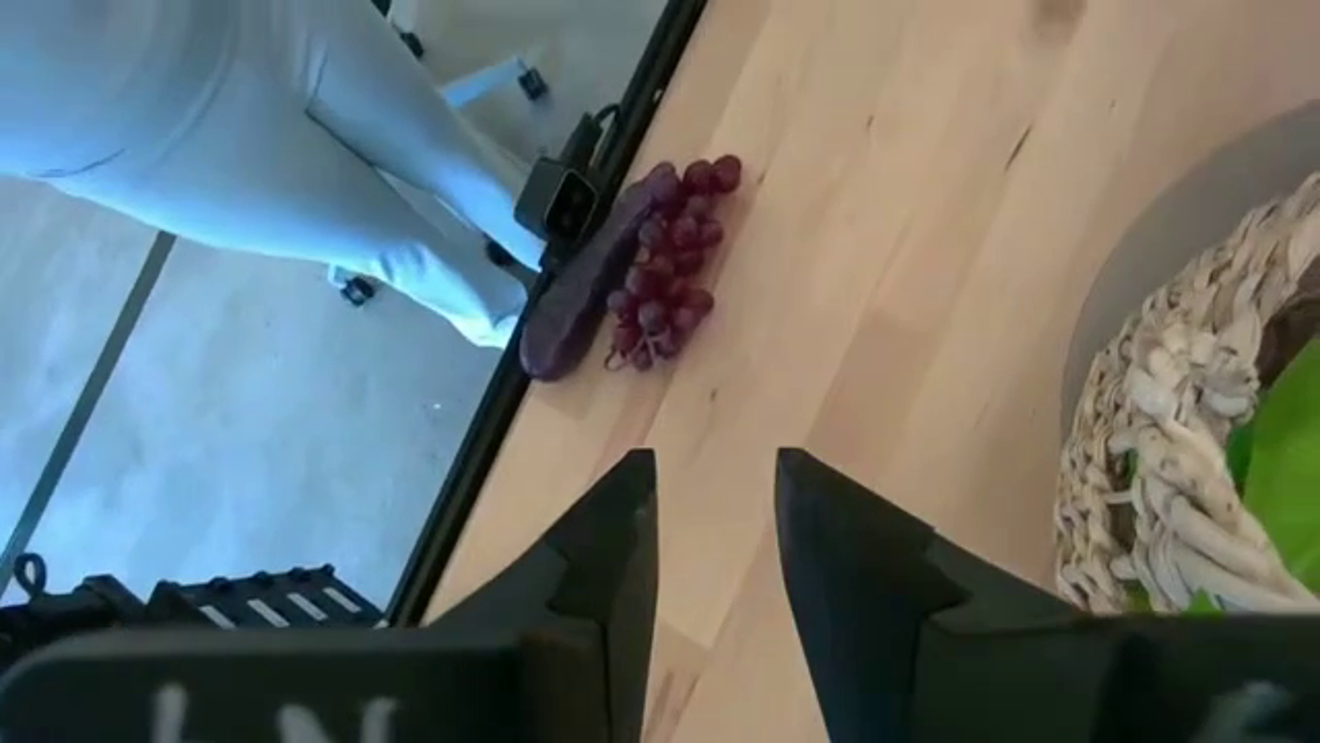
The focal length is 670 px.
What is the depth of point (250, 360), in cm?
169.2
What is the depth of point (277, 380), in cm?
164.9
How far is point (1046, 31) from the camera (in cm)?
39.7
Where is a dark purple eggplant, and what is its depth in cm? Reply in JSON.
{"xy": [582, 292], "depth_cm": 43.4}
